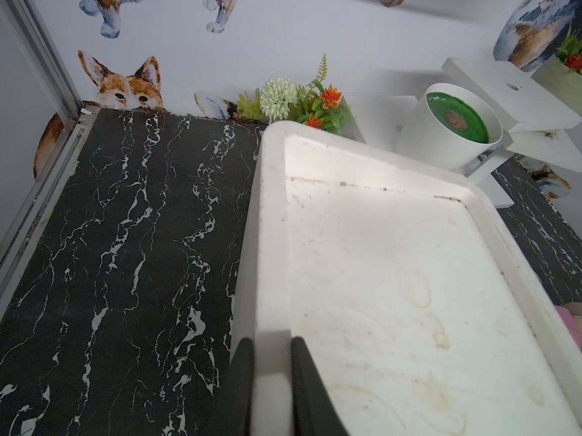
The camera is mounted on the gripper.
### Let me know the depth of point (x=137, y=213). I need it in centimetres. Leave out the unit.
37.8

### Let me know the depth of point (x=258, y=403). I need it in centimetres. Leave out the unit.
6.4

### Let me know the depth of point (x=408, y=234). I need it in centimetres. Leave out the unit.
18.4

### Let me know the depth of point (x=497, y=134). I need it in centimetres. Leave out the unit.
32.5

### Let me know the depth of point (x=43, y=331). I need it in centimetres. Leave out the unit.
27.8

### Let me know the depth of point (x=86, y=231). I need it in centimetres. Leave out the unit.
34.7

